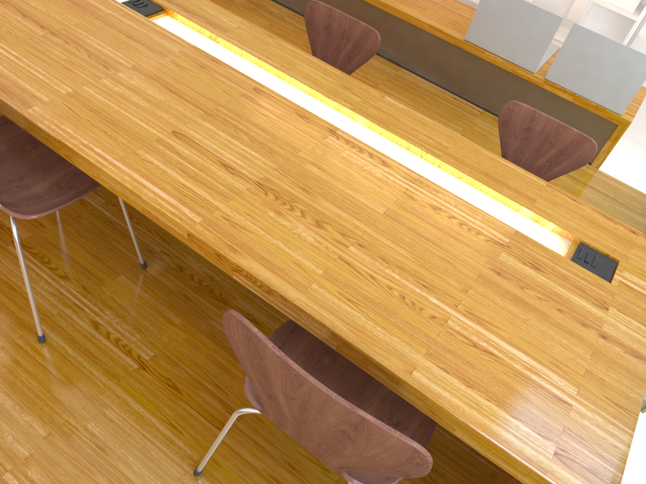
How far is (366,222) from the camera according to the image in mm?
1191

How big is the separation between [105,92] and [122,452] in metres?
0.86

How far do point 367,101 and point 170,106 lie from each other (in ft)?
1.73

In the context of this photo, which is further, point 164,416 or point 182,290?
point 182,290

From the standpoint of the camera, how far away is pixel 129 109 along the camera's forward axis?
1.30 m

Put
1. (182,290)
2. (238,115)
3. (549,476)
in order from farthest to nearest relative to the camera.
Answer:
(182,290) → (238,115) → (549,476)

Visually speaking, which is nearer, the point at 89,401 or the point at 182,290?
the point at 89,401

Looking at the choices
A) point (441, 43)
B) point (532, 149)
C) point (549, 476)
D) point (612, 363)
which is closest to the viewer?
point (549, 476)

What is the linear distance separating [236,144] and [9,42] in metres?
0.64

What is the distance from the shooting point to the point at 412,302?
1064 mm

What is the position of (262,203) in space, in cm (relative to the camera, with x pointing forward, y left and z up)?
(117, 13, 8)

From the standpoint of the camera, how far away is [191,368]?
1.54 m

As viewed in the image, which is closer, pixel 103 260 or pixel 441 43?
pixel 103 260

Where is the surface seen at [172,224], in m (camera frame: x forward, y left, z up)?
(1.10, 0.30, 0.03)

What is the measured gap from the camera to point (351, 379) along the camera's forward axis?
1192 mm

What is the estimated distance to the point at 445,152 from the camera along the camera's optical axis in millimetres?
1432

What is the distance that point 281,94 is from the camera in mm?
1506

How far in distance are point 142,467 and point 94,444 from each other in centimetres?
13

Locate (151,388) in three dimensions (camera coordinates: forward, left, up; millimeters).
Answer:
(1482, 455, -388)

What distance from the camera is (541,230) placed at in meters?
1.33

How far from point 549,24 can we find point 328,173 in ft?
7.68

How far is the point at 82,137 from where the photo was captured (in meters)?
1.20

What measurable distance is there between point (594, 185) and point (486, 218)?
2203 millimetres
